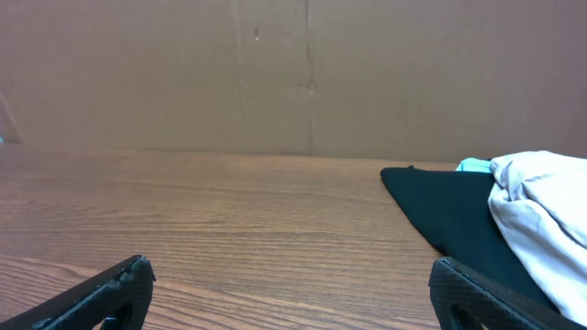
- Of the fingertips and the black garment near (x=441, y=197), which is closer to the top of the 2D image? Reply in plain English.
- The black garment near (x=441, y=197) is nearer the top of the 2D image than the fingertips.
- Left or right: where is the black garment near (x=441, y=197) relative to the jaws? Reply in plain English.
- Aligning the TCP with the black garment near (x=441, y=197) requires a shift to the right.
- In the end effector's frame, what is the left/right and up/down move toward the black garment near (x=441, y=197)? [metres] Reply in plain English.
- Aligning the claw with the black garment near (x=441, y=197) in gripper coordinates takes 0.227 m right and 0.162 m down.
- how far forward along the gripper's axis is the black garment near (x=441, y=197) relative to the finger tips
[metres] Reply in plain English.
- The approach-axis offset between the TCP and the black garment near (x=441, y=197) is 0.318 m.
